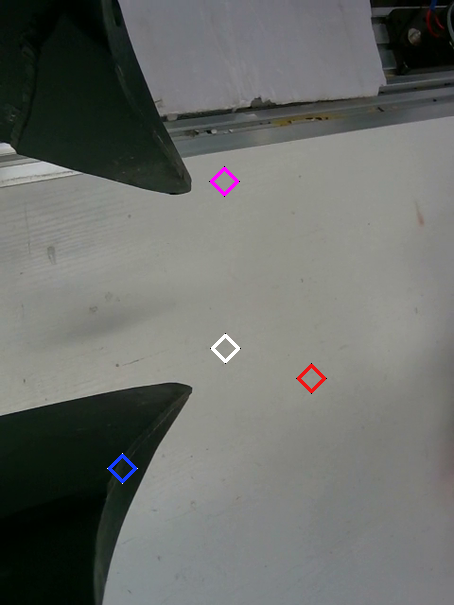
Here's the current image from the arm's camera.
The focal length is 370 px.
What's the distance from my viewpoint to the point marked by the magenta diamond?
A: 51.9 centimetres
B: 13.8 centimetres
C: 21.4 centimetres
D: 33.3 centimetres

D

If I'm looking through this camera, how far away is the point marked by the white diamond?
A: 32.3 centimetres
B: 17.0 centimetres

A

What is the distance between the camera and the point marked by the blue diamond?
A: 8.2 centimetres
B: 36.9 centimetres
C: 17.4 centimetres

A

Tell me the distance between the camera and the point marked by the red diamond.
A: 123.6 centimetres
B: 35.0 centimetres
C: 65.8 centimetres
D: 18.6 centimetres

B

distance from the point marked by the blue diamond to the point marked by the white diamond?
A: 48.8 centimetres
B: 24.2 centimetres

B

